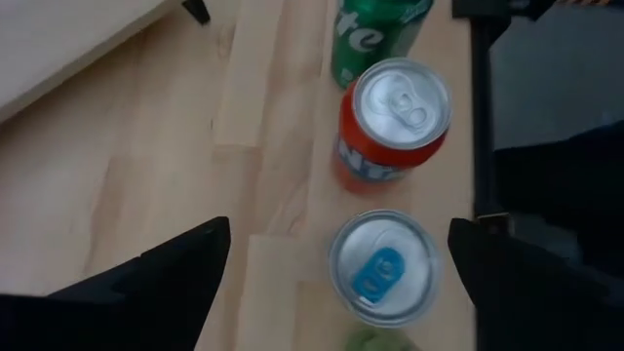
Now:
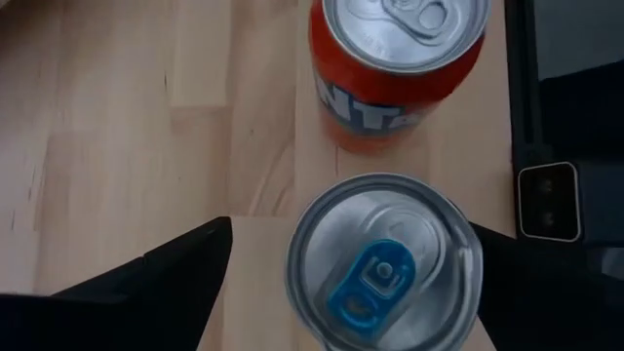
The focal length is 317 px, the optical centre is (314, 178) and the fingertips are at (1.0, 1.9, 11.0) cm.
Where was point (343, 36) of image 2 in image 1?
[363, 121]
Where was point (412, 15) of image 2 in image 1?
[406, 114]
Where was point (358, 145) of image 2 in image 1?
[360, 188]
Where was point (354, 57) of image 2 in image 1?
[368, 134]
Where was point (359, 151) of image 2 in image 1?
[359, 192]
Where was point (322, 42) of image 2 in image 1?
[348, 122]
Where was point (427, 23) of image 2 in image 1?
[414, 120]
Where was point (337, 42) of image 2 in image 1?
[359, 124]
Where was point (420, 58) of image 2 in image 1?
[408, 140]
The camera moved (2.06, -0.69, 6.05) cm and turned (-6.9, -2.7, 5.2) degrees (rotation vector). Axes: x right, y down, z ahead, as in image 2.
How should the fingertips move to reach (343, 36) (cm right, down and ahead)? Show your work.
Same point in image 1: (363, 121)
Lens distortion: small
Corrected for the turn = (363, 121) rotated by (6.9, 2.7, -5.2) degrees = (373, 75)
Parallax in y = 75 - 36 = 39 px
Pixels from centre = 75 - 178 = -103 px
Depth = (focal length * move down - pixels from centre * move ahead) / parallax = (317 * (-0.69) - (-103) * 6.05) / 39 = (-218.73 - (-623.15)) / 39 = 404.42 / 39 = 10.4 cm
Right of the camera = (x - centre x) * depth / focal length = (343 - 314) * 10.4 / 317 = 1.0 cm
Down from the camera = (y - centre y) * depth / focal length = (36 - 178) * 10.4 / 317 = -4.7 cm
From the fingertips = (right, down, depth) - fingertips = (1.0, -4.7, 10.4) - (1.0, 1.9, 11.0) = (0.0, -6.6, -0.6) cm
Between the fingers? no
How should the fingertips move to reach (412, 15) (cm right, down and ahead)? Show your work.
Same point in image 1: (406, 114)
Lens distortion: small
Corrected for the turn = (406, 114) rotated by (6.9, 2.7, -5.2) degrees = (418, 63)
Parallax in y = 63 - 15 = 48 px
Pixels from centre = 63 - 178 = -115 px
Depth = (focal length * move down - pixels from centre * move ahead) / parallax = (317 * (-0.69) - (-115) * 6.05) / 48 = (-218.73 - (-695.75)) / 48 = 477.02 / 48 = 9.9 cm
Right of the camera = (x - centre x) * depth / focal length = (412 - 314) * 9.9 / 317 = 3.1 cm
Down from the camera = (y - centre y) * depth / focal length = (15 - 178) * 9.9 / 317 = -5.1 cm
From the fingertips = (right, down, depth) - fingertips = (3.1, -5.1, 9.9) - (1.0, 1.9, 11.0) = (2.1, -7.0, -1.1) cm
Between the fingers? no
